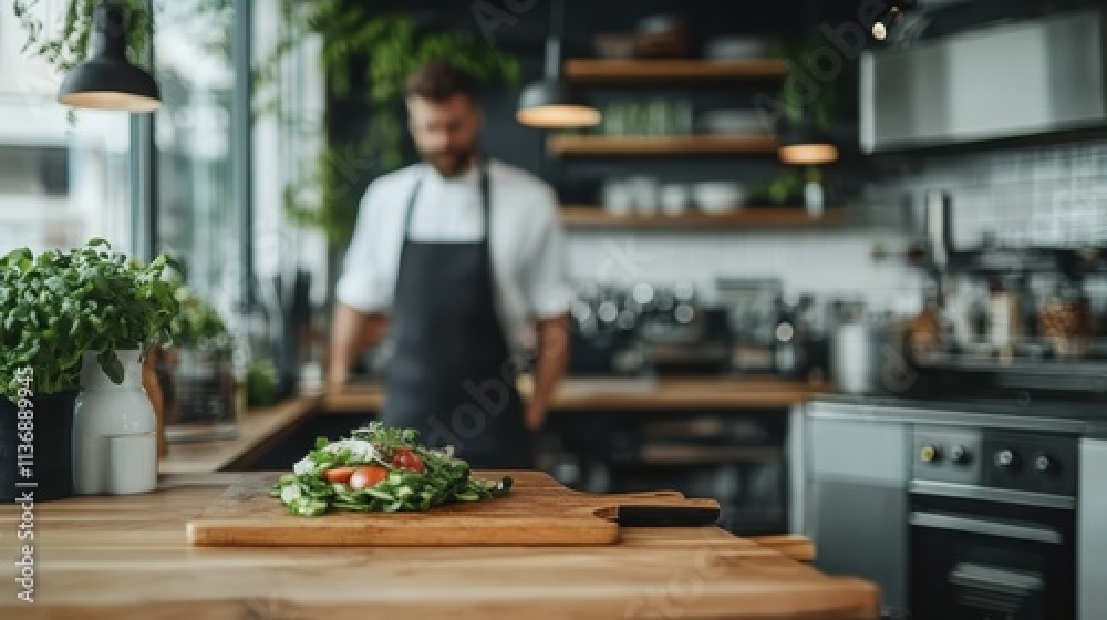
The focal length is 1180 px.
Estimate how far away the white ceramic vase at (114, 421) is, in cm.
210.7
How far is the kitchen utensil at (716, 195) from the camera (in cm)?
550.8
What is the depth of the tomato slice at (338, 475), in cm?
190.2
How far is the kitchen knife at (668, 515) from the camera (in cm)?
187.2
